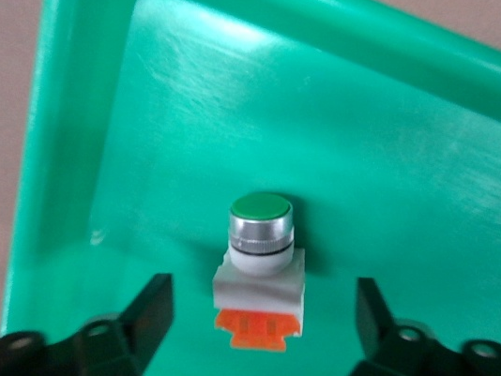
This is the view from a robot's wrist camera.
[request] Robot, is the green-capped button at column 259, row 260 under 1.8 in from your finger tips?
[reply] Yes.
